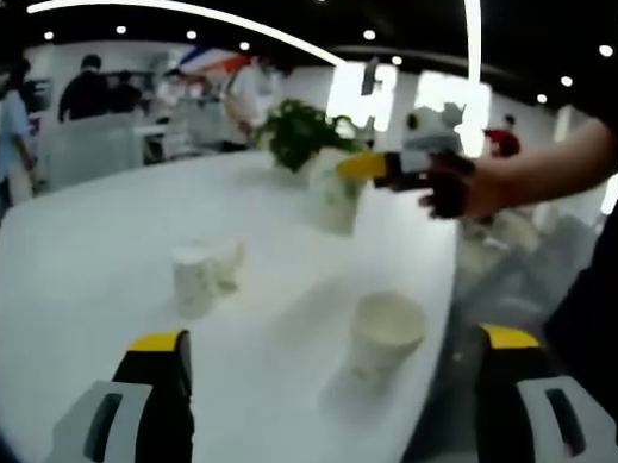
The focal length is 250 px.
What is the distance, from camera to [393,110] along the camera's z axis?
4.61 m

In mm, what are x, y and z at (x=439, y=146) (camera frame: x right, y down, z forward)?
(162, -105, 274)

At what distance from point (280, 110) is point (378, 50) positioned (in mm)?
4591

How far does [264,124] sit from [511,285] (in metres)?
0.87

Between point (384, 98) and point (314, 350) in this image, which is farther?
point (384, 98)

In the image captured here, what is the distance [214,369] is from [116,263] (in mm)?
287

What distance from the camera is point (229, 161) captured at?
1.15 meters

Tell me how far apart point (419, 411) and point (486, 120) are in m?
5.31

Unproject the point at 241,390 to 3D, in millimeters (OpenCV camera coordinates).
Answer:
(-74, 168, 223)

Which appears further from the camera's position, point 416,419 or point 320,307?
point 320,307

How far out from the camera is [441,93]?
4.01 metres

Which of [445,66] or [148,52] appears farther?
[445,66]

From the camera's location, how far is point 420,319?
0.699 feet

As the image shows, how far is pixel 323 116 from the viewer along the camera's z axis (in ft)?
2.71

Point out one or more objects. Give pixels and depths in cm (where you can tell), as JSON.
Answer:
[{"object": "white table", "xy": [75, 276]}, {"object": "lifted cup", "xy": [336, 199], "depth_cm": 25.3}, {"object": "potted plant", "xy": [300, 131], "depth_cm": 75.7}]

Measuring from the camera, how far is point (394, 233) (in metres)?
0.63

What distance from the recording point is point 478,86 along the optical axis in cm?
352.2

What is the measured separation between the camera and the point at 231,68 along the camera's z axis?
4562 millimetres
